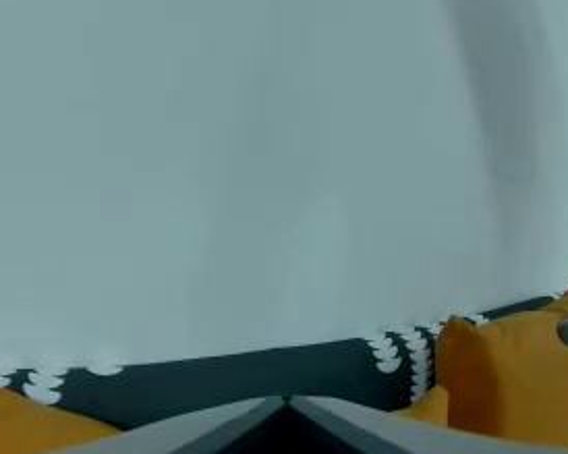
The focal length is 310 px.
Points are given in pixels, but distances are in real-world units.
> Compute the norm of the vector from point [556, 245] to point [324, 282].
71.6 cm.
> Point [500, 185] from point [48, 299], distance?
72.4 cm.
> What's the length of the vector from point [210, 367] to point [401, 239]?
32.8 cm.
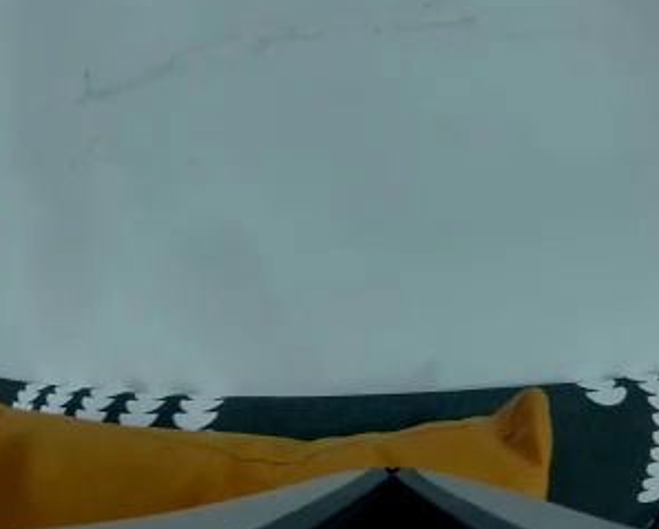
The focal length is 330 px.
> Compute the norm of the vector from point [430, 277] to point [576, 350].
16.7 cm.
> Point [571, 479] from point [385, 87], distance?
36.2 cm.
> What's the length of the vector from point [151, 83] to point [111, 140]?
5.8 cm.
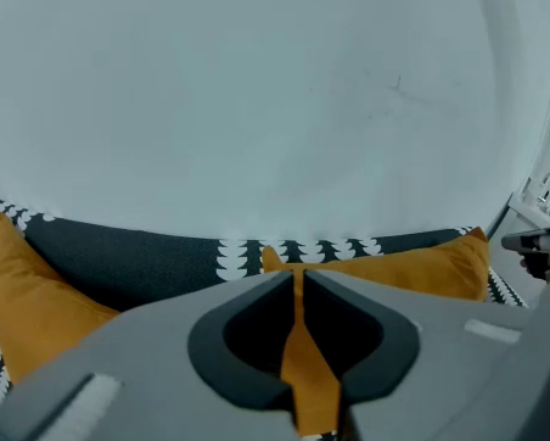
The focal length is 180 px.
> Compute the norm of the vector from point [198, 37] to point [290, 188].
24.3 cm.
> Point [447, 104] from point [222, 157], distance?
41.9 cm.
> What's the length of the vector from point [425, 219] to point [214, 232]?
48.9 cm.
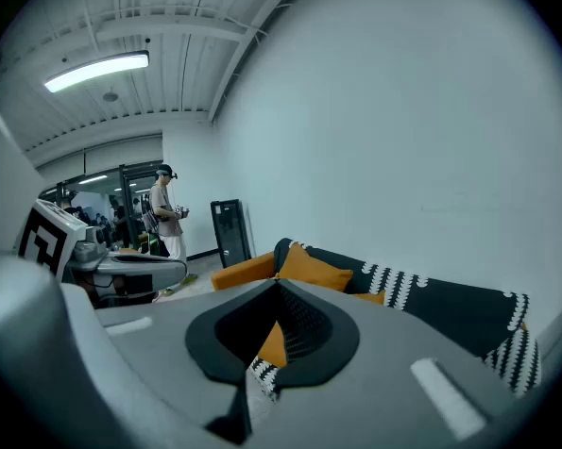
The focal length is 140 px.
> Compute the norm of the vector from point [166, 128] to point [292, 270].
308.6 cm.
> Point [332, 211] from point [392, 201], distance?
33.5 cm.
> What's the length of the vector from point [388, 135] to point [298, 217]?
76.0 cm.
